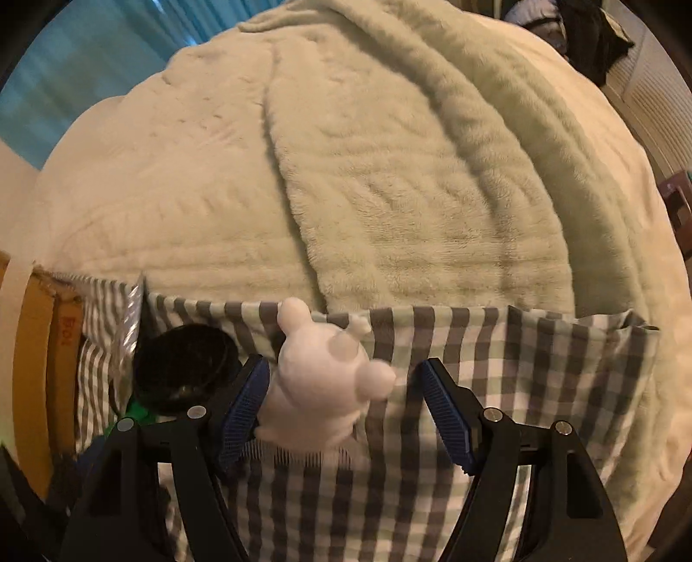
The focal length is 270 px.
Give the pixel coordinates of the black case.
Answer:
[186, 363]

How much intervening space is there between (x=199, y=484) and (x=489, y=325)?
0.132 m

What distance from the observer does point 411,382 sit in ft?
0.386

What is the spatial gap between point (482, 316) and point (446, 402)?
5.0 centimetres

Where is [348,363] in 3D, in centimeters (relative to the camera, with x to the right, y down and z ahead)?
(0.2, 2.8, 9.8)

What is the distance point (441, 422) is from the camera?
0.088m

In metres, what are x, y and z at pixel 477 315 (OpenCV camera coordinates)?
(0.063, 0.012, 0.114)

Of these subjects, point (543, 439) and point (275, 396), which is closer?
point (543, 439)

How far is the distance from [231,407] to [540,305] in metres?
0.148

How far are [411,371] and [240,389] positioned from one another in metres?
0.076

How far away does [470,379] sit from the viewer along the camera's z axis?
0.374ft

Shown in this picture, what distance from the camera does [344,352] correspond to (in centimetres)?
9.8

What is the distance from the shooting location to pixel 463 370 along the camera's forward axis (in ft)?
0.379

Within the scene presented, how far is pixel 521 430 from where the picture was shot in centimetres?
6.4

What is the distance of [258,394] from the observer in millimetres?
99

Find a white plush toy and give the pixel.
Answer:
(325, 381)

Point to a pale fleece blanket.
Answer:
(346, 173)

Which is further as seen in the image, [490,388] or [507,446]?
[490,388]

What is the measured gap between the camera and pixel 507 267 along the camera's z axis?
0.120m
